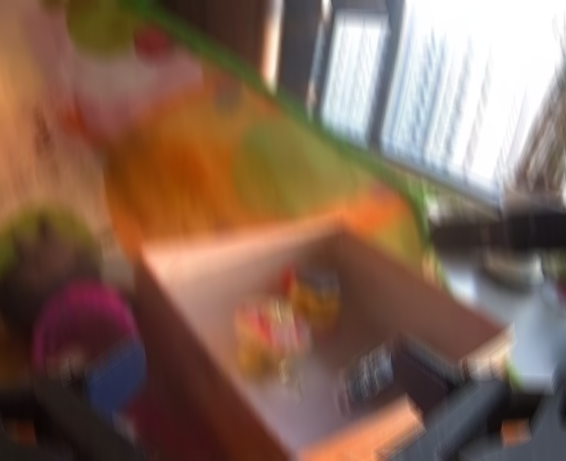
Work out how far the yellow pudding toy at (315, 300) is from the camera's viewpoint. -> 13 inches
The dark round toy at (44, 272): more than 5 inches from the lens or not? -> yes
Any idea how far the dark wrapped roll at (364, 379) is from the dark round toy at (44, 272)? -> 9 inches
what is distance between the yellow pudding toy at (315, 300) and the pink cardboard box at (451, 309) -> 4 inches
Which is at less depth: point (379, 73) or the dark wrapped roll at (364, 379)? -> the dark wrapped roll at (364, 379)
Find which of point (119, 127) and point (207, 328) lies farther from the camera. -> point (119, 127)
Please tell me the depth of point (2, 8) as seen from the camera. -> 14 inches
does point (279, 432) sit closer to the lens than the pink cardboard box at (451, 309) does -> yes
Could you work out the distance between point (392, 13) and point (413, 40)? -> 9 inches
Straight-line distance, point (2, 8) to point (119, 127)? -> 8 inches
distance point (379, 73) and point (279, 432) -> 113 inches
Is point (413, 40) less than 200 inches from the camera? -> yes
